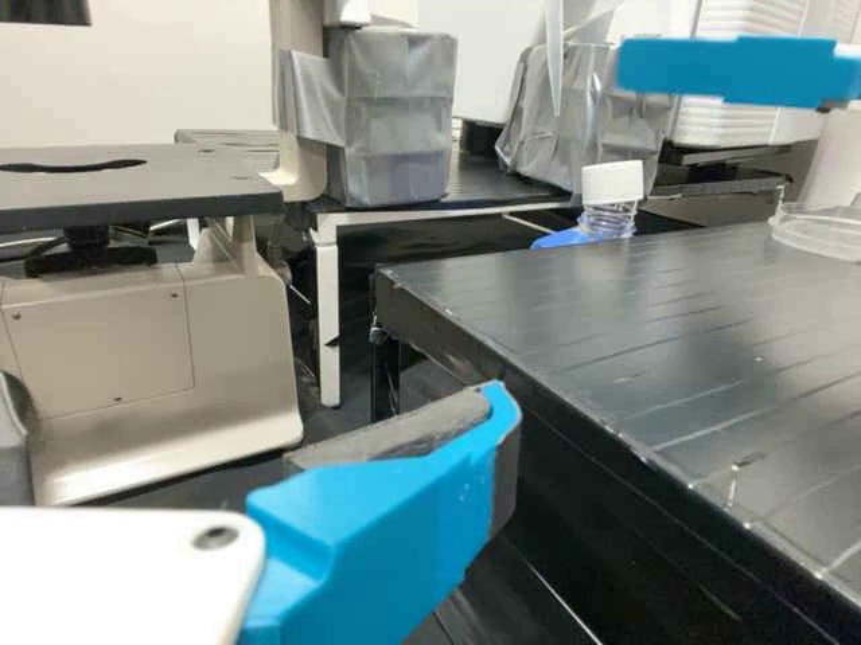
How far into the scene is the white cap, counting from the camera?
A. 58 centimeters B. 38 centimeters

B

The white cap: how long?
A. 2 centimeters B. 4 centimeters

B

In this image, is the white cap narrower than 4 centimeters?
A. No B. Yes

B

